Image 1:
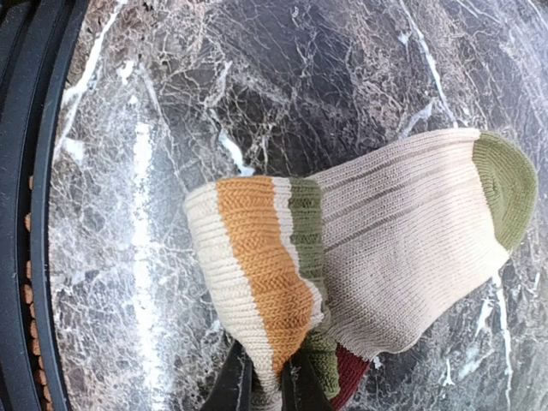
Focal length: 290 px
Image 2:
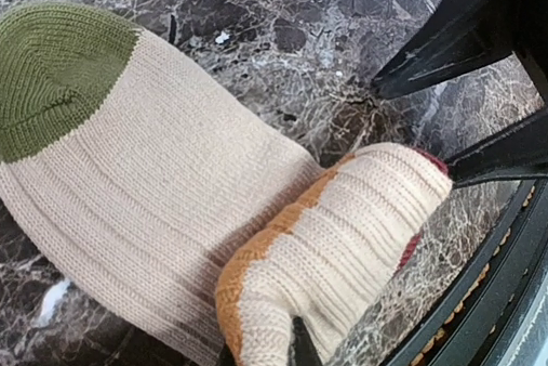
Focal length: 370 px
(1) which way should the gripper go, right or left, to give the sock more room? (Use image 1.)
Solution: Left
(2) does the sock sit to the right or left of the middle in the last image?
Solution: Left
